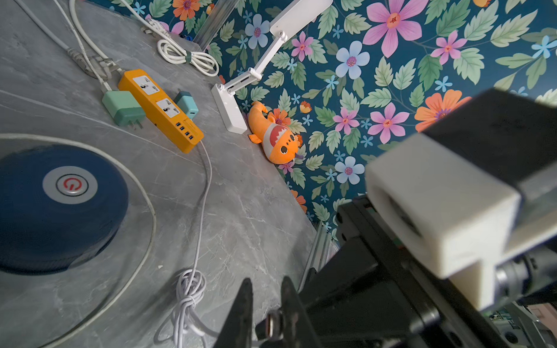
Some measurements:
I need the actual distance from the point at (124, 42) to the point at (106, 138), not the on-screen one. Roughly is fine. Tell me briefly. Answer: They're about 246 mm apart.
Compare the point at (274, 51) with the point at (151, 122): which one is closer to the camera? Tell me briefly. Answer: Going with the point at (151, 122).
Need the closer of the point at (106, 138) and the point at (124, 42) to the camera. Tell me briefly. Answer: The point at (106, 138) is nearer the lens.
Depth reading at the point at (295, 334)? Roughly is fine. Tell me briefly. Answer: It's roughly 62 mm from the lens.
